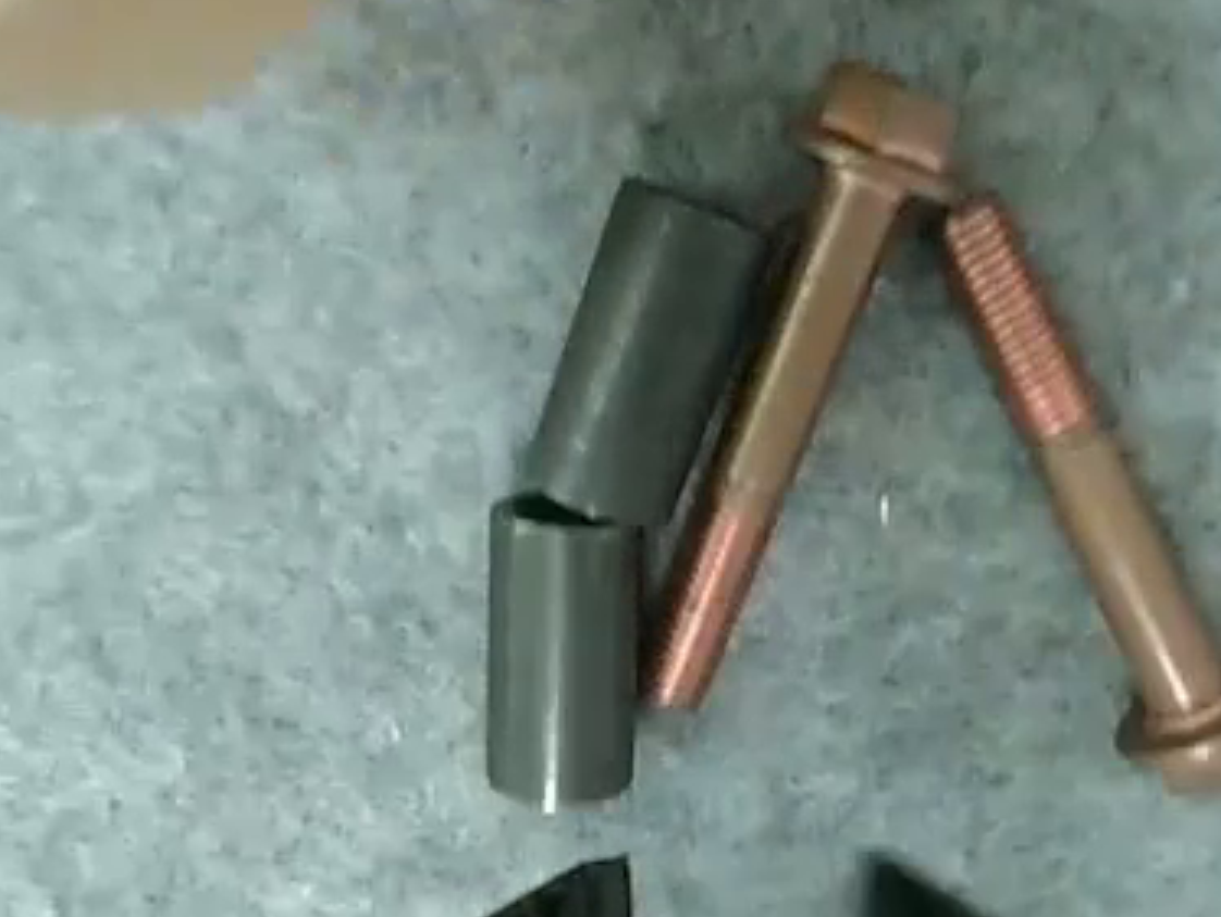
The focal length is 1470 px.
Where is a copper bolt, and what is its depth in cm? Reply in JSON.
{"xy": [879, 141], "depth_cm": 14.9}
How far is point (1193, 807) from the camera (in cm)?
19.3
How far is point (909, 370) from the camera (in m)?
0.17
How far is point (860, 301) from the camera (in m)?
0.16
